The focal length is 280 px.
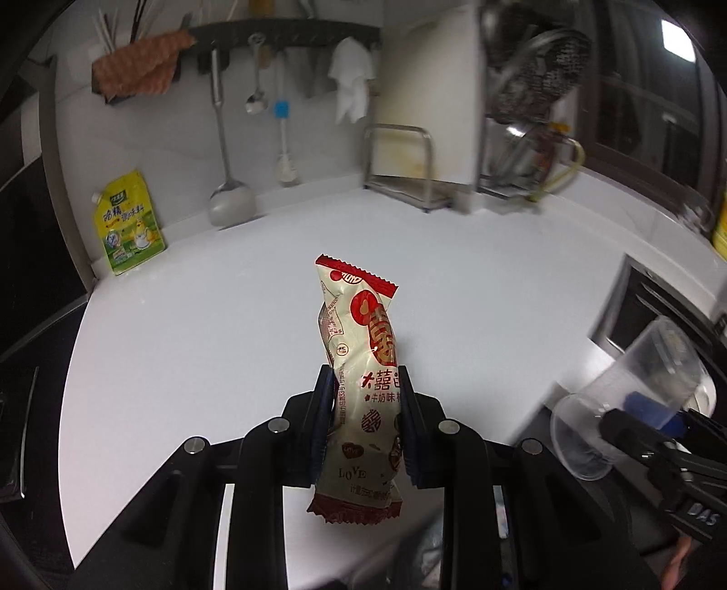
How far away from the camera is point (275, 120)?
460 millimetres

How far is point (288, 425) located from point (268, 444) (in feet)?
0.033

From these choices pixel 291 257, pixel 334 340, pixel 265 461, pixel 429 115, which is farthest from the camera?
pixel 429 115

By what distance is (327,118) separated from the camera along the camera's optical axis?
0.518 metres

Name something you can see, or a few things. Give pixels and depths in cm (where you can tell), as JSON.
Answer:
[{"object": "brush", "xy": [284, 135], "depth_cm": 48.8}, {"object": "yellow pouch", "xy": [127, 223]}, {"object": "cup", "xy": [636, 400]}, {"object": "white counter", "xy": [226, 317], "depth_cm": 29.2}, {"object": "hanging ladle", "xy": [229, 199], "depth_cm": 44.5}, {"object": "metal rack", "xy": [404, 167], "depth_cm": 53.1}]

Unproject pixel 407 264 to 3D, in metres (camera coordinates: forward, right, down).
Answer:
(0.372, 0.060, -0.053)

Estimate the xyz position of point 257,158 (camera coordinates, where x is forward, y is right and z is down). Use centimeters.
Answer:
(49.1, -22.0, -30.0)

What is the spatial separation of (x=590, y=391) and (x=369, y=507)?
0.247 meters

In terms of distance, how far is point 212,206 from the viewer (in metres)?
0.438

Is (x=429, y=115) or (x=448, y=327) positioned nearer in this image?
(x=448, y=327)

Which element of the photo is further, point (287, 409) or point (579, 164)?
point (579, 164)

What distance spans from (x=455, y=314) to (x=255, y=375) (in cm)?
21.3

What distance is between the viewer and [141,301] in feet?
1.053

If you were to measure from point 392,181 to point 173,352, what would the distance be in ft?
1.826

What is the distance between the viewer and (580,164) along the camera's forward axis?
1.565ft

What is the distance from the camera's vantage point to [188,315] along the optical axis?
0.972 feet

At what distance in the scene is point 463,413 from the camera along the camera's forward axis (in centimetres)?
19.9

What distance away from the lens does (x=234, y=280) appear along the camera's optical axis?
0.352 metres
